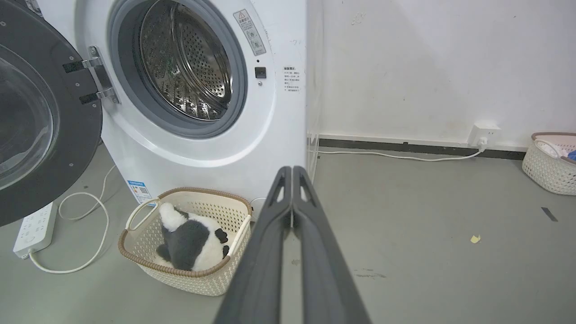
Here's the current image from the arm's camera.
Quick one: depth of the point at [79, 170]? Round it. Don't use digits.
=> Fifty-three centimetres
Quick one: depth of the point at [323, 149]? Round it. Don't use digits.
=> One hundred nine centimetres
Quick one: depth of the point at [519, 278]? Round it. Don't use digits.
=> Fifty-three centimetres
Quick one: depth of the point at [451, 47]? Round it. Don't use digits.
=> Seventy-seven centimetres
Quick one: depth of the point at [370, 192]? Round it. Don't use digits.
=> Eighty-three centimetres
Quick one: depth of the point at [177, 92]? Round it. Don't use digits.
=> Seventy centimetres
